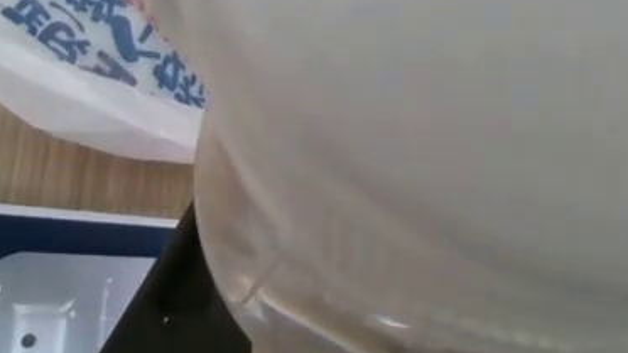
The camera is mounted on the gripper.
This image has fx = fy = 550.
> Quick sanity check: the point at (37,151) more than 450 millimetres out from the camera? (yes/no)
No.
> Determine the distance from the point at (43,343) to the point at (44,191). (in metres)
Approximately 0.087 metres.
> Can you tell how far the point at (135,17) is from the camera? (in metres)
Approximately 0.273 metres.
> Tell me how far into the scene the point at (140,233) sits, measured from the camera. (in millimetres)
Approximately 191 millimetres.
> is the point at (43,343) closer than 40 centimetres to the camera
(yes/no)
Yes.
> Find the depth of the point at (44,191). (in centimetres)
Approximately 23.8 centimetres.
